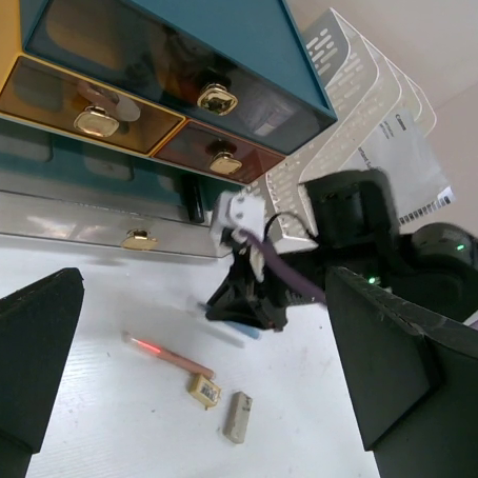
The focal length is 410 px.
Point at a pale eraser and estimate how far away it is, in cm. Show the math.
Location: (240, 406)
Edge pixels: (232, 440), (245, 393)
Apparent span = √((245 − 232)² + (440 − 393)²) = 49 px
Physical span ≈ 5.5 cm
Distance = focal length × physical span / apparent span = 410 × 5.5 / 49 = 46.0 cm
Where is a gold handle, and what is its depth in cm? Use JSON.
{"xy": [215, 99], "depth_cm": 38.3}
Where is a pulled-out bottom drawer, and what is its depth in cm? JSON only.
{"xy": [39, 183], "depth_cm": 44.5}
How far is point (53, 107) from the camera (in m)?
0.351
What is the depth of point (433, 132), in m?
0.916
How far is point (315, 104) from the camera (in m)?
0.447
